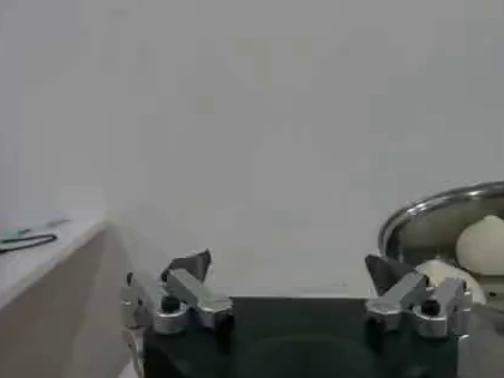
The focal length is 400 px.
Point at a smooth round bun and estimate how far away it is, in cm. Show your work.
Position in the image: (492, 244)
Opposite edges: (493, 216), (493, 275)
Span in pixels = 275 - 216 = 59 px
Real span ≈ 6.2 cm
Depth = focal length * real span / span in pixels = 400 * 6.2 / 59 = 42.0 cm
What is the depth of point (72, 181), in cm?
77.5
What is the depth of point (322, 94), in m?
0.693
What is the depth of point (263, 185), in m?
0.736
